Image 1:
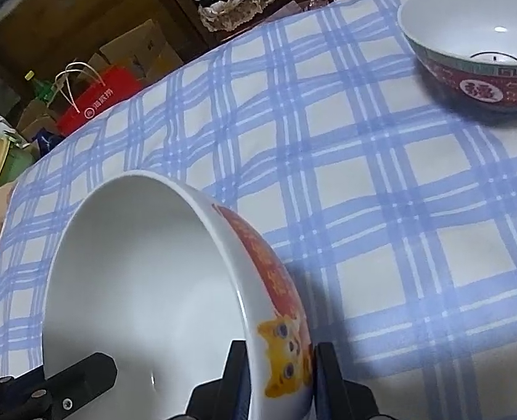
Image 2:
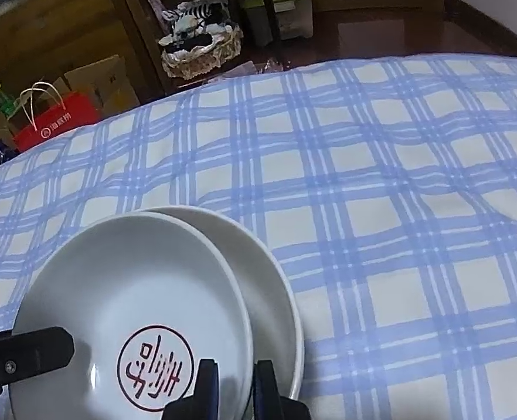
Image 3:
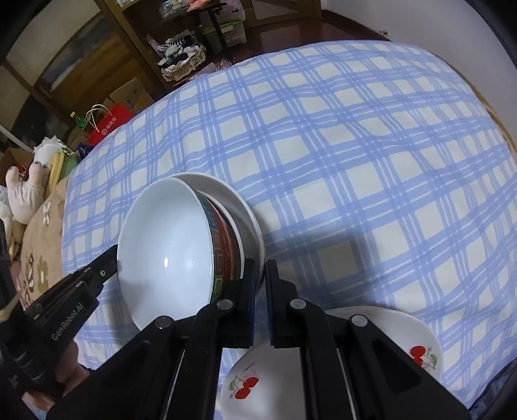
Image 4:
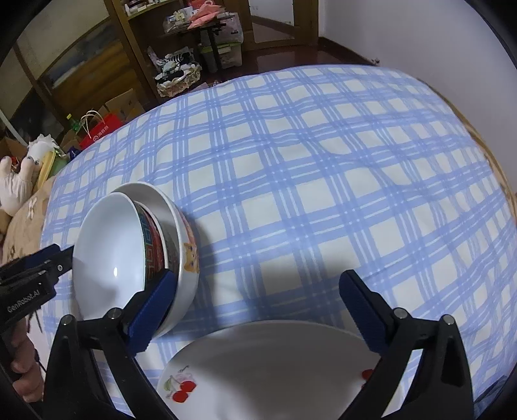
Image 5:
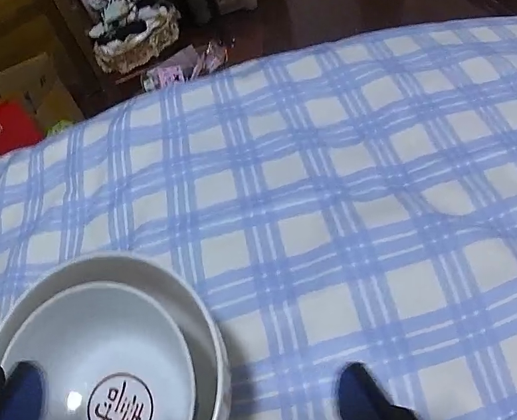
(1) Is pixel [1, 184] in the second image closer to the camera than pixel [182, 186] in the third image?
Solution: no
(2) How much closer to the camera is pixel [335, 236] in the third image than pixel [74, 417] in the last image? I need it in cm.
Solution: 3.7 cm
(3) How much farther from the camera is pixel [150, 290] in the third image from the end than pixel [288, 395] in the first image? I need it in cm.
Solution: 5.7 cm
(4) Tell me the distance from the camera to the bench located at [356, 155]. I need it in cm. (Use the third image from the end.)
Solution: 16.8 cm
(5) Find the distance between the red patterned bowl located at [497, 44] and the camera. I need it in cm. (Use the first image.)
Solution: 19.5 cm
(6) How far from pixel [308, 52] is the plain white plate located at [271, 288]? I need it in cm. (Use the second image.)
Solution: 143.6 cm
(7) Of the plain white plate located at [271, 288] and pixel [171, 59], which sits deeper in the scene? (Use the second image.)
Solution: pixel [171, 59]
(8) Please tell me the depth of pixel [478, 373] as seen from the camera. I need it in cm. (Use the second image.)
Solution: 13.7 cm
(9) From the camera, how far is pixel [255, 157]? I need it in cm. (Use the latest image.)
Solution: 30.6 cm
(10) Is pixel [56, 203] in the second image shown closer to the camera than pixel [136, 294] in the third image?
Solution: no
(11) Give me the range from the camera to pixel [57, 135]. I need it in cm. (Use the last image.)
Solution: 38.6 cm
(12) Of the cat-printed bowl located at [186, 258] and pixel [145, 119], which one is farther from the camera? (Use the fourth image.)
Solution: pixel [145, 119]
